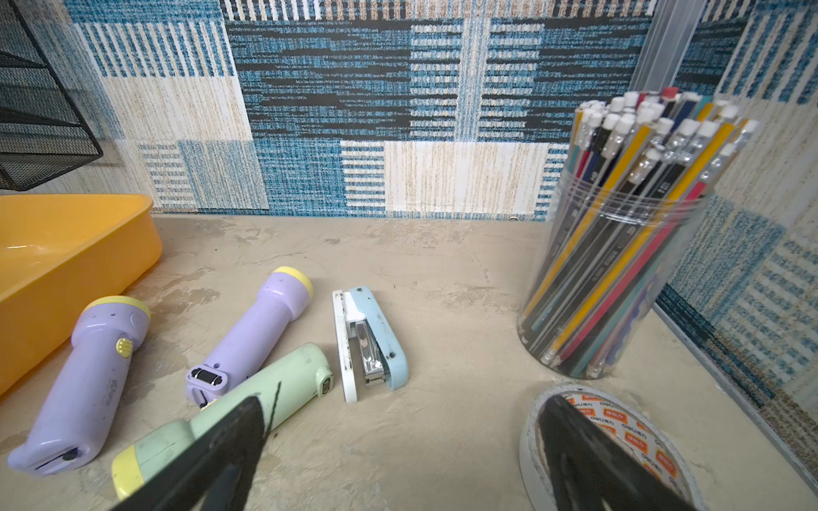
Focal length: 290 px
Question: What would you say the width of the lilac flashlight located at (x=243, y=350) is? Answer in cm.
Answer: Close to 3.8 centimetres.

